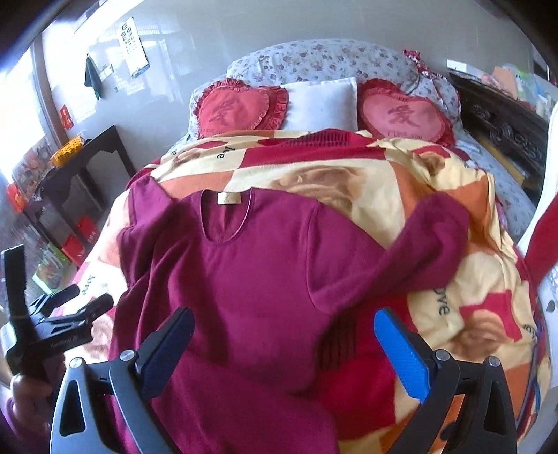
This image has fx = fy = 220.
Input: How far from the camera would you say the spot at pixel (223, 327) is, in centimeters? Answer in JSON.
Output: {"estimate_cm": 25.3}
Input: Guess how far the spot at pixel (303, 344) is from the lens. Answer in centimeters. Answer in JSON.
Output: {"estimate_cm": 21.4}
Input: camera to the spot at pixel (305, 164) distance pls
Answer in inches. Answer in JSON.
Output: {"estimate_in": 15.5}
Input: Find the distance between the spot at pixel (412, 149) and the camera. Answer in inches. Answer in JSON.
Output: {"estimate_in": 17.6}
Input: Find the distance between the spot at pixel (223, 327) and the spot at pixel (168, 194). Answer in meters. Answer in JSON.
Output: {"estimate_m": 0.329}
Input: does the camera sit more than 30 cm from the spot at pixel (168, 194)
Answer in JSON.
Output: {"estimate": true}
